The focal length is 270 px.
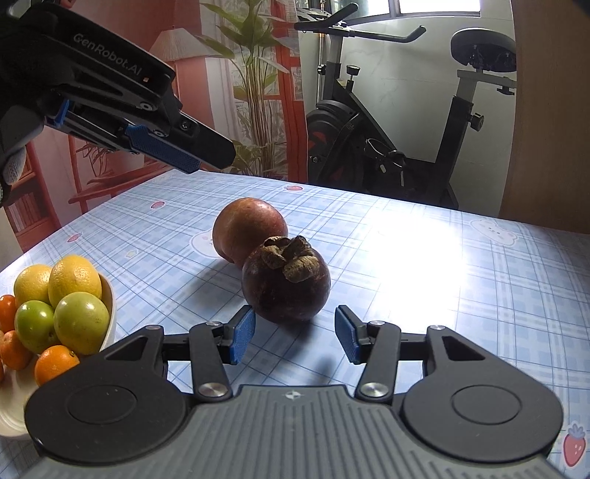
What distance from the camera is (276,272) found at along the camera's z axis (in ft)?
0.530

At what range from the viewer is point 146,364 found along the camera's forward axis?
0.211 ft

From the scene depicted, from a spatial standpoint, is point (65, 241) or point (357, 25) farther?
point (357, 25)

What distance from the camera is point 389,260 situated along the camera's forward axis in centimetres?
24.0

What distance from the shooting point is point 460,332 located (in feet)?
0.523

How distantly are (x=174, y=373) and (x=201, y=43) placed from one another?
0.984 metres

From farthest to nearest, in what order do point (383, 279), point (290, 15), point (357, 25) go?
point (357, 25)
point (290, 15)
point (383, 279)

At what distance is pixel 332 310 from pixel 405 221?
0.161 meters

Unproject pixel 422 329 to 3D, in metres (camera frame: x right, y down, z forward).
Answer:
(0.090, 0.060, 0.169)

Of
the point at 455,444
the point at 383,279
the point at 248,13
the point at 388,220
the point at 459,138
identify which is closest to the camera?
the point at 455,444

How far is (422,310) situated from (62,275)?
0.287m

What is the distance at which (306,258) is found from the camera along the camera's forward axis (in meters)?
0.164

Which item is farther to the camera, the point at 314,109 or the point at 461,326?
the point at 314,109

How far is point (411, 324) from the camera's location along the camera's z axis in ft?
0.571

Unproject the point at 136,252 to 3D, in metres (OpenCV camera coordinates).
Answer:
(-0.186, 0.011, 0.292)

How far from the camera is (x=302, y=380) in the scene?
0.492ft

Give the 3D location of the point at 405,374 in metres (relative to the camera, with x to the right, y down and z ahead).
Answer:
(0.068, 0.079, 0.141)

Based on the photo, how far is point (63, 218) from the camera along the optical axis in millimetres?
700

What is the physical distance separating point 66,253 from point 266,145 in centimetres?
85.9

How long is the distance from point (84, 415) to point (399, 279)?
224 mm

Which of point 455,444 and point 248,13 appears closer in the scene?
point 455,444

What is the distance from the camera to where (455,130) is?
659 millimetres

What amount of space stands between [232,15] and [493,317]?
109.8 centimetres
